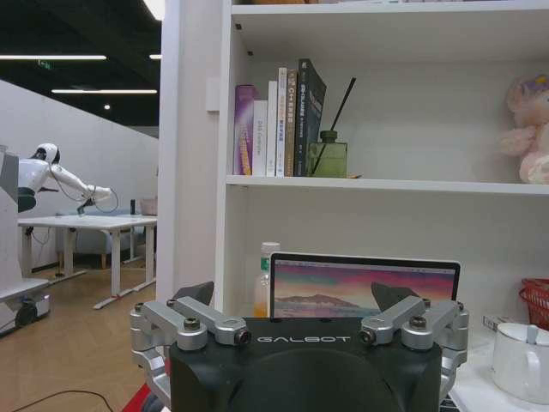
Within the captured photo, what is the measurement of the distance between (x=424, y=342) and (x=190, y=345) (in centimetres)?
8.7

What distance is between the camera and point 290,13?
2.168 ft

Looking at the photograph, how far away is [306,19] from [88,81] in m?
6.166

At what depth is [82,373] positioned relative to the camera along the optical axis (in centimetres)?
190.3

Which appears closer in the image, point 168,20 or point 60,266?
point 168,20

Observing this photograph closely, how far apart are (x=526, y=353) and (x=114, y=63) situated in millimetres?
7001

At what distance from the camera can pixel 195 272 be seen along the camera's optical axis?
0.968 m

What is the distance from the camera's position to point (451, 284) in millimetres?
523

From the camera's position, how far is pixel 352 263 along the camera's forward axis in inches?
21.17

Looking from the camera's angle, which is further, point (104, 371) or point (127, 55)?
point (127, 55)

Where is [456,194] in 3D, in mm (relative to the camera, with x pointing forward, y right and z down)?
(870, 472, -40)

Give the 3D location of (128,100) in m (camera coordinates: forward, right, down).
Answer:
(6.219, -2.710, -2.017)

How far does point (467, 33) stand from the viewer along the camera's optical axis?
71.0 cm

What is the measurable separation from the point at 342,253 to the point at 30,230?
340.7cm

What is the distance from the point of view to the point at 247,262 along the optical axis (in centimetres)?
93.5

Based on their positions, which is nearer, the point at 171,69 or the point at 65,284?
the point at 171,69

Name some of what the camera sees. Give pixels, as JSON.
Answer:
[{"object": "laptop screen", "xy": [364, 287]}]

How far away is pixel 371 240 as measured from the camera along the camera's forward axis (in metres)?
0.900
